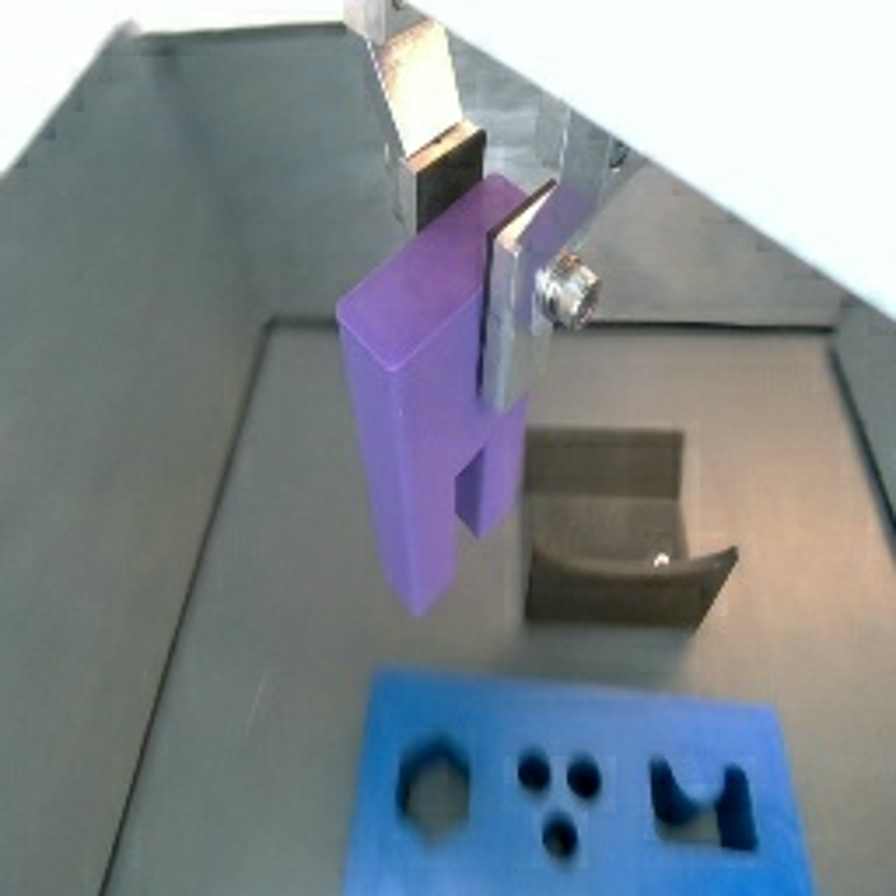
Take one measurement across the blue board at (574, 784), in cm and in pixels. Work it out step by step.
Physical span ≈ 22.7 cm
Opposite edges: (358, 784), (789, 784)
Span in pixels = 789 − 358 = 431 px
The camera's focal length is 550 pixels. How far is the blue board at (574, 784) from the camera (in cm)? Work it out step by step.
Depth = focal length × physical span ÷ span in pixels = 550 × 22.7 ÷ 431 = 29.0 cm
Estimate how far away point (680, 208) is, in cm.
50.3
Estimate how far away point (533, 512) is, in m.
0.419
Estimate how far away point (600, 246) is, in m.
0.500
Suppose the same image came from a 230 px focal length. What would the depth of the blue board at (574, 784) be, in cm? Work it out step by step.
Depth = focal length × physical span ÷ span in pixels = 230 × 22.7 ÷ 431 = 12.1 cm
